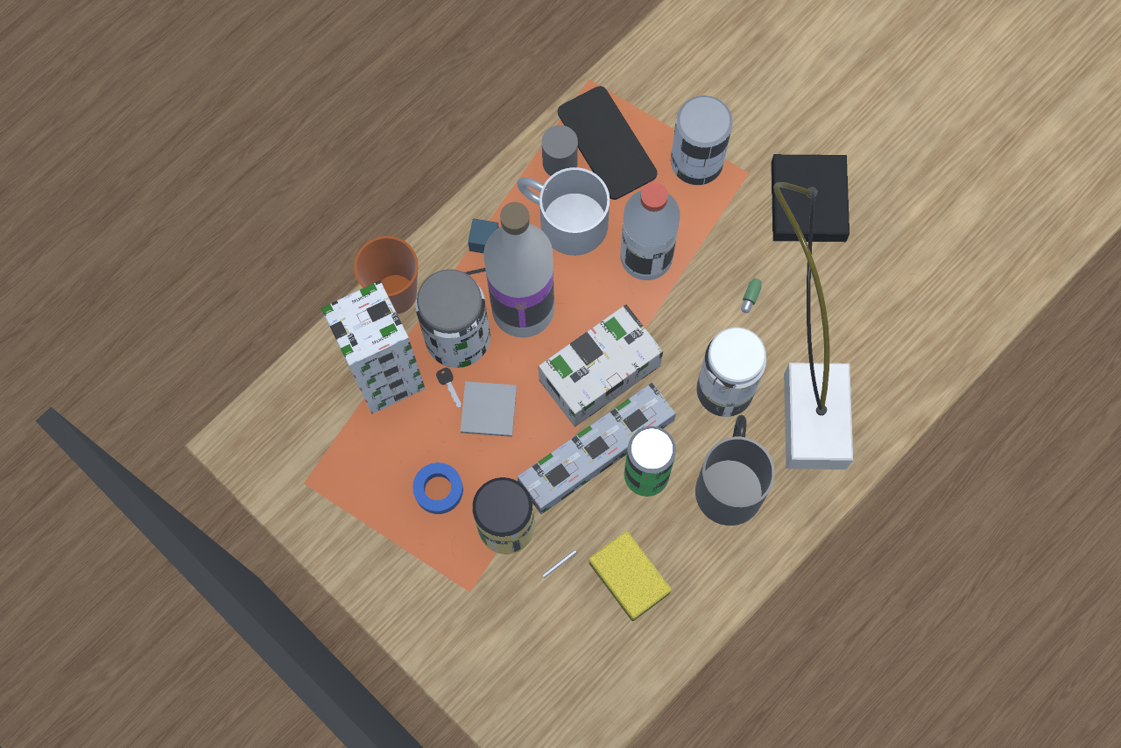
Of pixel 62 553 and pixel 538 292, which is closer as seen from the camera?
pixel 538 292

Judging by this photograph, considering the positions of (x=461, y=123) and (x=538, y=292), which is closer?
(x=538, y=292)

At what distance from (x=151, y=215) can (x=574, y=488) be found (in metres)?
1.260

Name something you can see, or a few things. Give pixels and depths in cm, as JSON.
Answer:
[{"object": "sponge", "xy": [630, 575], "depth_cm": 182.8}, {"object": "cup", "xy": [389, 269], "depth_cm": 193.7}]

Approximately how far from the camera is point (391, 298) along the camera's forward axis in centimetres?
185.7

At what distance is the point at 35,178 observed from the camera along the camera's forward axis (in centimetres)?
282.6

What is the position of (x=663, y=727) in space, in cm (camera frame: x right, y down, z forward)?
(16.4, 56.2, 255.9)

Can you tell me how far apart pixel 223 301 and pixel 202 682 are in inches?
25.39

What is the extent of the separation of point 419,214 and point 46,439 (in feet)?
2.411

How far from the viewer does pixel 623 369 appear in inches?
73.06

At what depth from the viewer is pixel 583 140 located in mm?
1995

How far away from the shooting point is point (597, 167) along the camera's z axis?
1985 millimetres

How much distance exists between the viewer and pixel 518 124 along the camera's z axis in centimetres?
284.8

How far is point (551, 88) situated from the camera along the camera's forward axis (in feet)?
9.408

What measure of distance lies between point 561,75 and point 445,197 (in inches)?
12.19

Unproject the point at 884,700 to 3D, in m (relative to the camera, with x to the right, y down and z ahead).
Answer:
(0.518, 0.521, 2.568)

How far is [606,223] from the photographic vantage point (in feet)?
6.333

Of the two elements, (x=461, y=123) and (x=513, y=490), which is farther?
(x=461, y=123)
